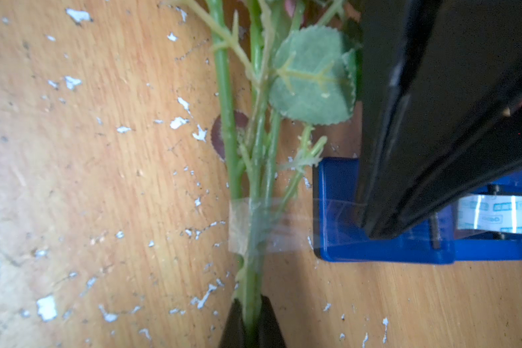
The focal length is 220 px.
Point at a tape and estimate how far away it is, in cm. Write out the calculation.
Pixel: (509, 210)
Endpoints: (503, 232), (505, 195)
Size in pixels = √((505 − 503)² + (232 − 195)²) = 37 px
Real size ≈ 2.1 cm
Distance = focal length × real size ÷ size in pixels = 220 × 2.1 ÷ 37 = 12.5 cm
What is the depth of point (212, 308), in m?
0.112
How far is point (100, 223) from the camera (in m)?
0.095
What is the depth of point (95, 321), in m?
0.091
